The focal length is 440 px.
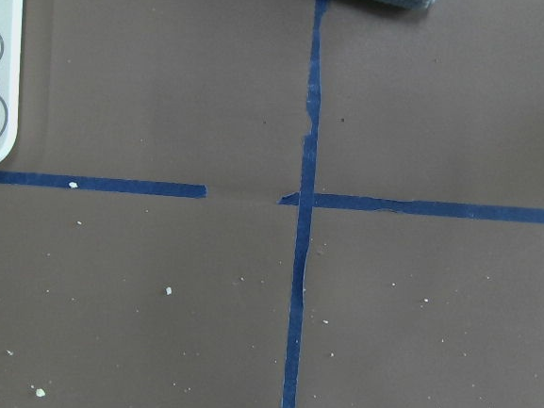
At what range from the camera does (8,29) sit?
327 mm

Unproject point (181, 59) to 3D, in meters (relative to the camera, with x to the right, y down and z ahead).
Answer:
(-0.065, -0.104, 0.315)

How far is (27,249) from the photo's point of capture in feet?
1.084

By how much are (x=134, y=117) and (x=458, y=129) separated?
229 millimetres

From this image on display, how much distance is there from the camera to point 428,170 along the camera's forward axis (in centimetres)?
29.8

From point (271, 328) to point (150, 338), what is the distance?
0.090 metres

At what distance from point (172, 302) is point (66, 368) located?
9.7 centimetres

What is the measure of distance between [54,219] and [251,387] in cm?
19.2

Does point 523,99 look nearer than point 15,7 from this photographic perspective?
Yes

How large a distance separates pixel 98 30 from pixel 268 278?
22.0 centimetres

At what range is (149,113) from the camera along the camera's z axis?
1.045 feet

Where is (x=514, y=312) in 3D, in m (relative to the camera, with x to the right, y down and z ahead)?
(0.164, 0.074, 0.293)

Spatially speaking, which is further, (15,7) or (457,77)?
(15,7)

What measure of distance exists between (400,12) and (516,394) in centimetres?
27.3

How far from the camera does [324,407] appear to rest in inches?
12.13

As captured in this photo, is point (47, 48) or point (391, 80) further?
point (47, 48)

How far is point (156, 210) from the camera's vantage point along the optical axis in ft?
1.047

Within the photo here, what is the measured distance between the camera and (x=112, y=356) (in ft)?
1.064

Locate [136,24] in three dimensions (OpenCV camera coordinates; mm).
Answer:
(-99, -130, 318)

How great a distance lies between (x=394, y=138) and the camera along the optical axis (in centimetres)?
30.0

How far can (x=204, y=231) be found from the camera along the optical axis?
0.315m
